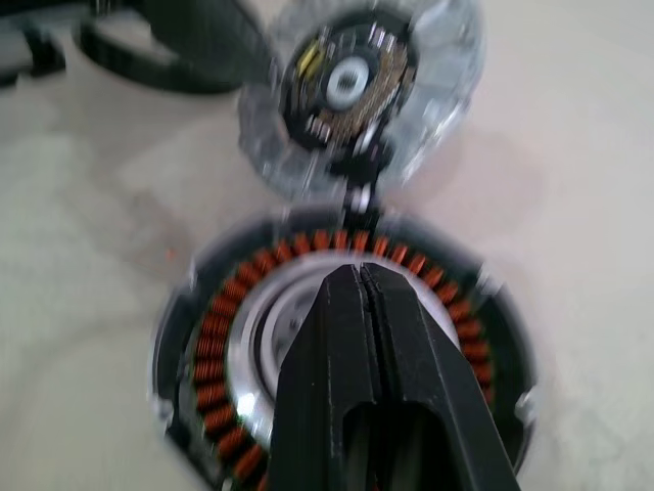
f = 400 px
- Please report the distance between the lens and pixel <346, 203>. In centimetres, please.
- 12 centimeters
- Quick one: depth of pixel <329, 152>? In centimetres, please.
- 13 centimeters
- Is the motor housing near <358, 86> nearer to the camera than pixel <17, 450>, or the other way round?
- pixel <17, 450>
- So which is further, pixel <550, 369> or pixel <174, 243>?
- pixel <174, 243>
- Can you measure pixel <346, 203> to the motor housing near <358, 86>? In centimetres, please.
- 4 centimeters
- Could you work out the distance between pixel <17, 450> and pixel <174, 243>? In centimetres, please.
- 7 centimeters
- How far is pixel <340, 48> from where the picture was taken? In centimetres, please.
- 14 centimeters
